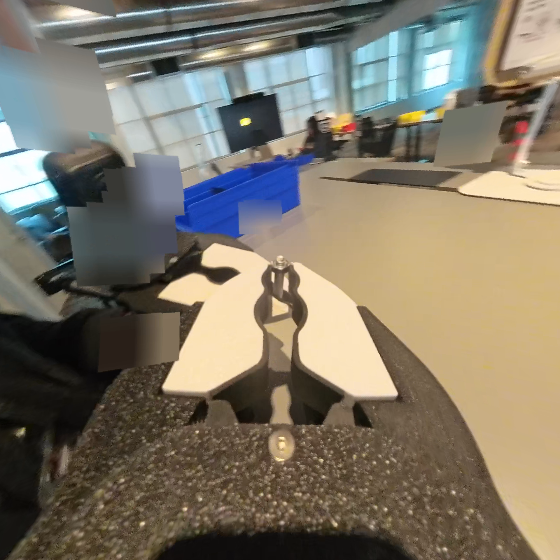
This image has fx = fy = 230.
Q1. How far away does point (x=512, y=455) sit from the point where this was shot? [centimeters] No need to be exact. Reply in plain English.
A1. The z-distance from the camera to point (x=512, y=455) is 14 cm.

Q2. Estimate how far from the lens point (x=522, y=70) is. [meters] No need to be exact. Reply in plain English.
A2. Point (x=522, y=70) lies at roughly 0.37 m from the camera.

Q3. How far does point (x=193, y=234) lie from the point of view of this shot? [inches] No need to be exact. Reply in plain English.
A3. The z-distance from the camera to point (x=193, y=234) is 8 in.

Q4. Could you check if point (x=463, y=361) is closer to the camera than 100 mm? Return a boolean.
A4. False

